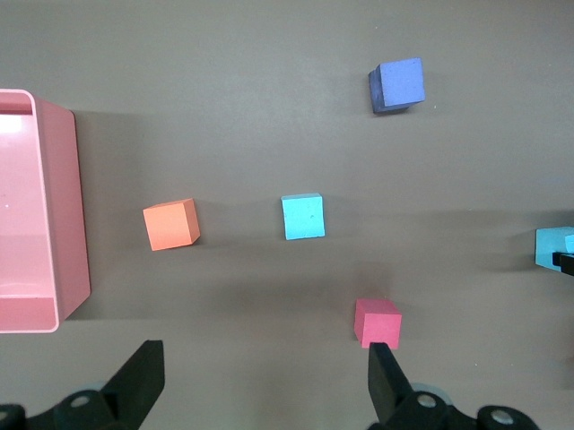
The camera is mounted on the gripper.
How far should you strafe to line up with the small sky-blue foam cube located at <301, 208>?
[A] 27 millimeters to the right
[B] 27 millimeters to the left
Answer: [A]
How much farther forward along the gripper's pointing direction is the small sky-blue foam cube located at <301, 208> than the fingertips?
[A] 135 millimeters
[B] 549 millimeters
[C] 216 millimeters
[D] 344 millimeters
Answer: [D]
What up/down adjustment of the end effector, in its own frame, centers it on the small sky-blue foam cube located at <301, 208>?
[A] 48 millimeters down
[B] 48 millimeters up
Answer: [B]
